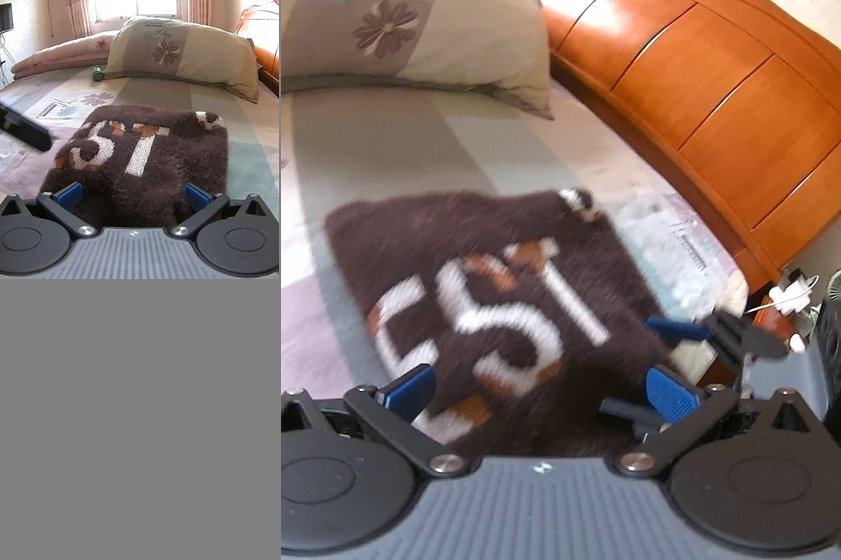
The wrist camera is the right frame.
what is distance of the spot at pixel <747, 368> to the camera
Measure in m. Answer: 0.237 m
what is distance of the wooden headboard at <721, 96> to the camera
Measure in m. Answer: 0.609 m
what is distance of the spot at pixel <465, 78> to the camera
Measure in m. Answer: 0.514 m
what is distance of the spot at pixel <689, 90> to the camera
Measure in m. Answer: 0.647 m
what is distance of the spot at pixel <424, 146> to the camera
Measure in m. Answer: 0.400 m
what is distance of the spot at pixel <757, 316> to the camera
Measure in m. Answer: 0.572 m
